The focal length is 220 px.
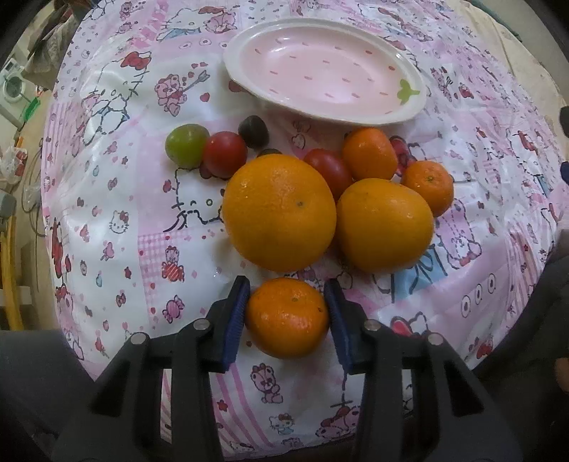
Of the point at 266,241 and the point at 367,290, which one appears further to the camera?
the point at 367,290

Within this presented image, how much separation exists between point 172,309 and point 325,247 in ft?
0.313

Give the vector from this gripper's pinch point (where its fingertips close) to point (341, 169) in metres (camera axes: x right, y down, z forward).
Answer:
(0.036, -0.073, 0.006)

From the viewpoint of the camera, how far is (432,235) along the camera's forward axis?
11.4 cm

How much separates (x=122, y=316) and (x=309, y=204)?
0.133 m

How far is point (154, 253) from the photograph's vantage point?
0.118 meters

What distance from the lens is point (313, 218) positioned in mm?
100

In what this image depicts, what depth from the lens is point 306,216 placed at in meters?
0.099

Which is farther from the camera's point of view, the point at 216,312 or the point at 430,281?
the point at 430,281

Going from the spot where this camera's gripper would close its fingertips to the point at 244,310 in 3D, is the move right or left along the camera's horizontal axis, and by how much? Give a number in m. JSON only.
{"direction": "left", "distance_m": 0.019}

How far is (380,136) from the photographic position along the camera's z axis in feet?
0.436

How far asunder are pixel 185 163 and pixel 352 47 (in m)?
0.237

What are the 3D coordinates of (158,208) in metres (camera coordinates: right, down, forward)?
(-0.084, -0.013, 0.127)

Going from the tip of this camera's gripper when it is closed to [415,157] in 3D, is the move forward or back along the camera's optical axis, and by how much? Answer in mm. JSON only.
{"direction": "forward", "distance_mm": 28}

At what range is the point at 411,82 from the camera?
16.2cm

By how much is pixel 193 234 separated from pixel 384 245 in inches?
4.34

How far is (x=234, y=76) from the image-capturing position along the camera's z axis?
0.138m

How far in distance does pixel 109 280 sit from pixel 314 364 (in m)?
0.139

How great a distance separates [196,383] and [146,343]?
2.9 centimetres

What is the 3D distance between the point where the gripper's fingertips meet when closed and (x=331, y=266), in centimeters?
3.1

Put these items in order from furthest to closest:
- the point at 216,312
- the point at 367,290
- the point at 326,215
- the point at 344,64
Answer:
the point at 344,64, the point at 367,290, the point at 326,215, the point at 216,312

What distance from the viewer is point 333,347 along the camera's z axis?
4.41 inches

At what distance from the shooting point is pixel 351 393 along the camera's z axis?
10.5 centimetres

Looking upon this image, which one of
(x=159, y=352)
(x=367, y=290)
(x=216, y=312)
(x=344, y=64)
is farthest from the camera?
(x=344, y=64)

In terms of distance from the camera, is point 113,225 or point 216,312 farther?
point 113,225

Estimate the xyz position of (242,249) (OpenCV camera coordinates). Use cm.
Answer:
(-2.2, 1.1, 10.8)

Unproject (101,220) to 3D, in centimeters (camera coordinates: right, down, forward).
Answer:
(-13.2, -0.5, 11.5)
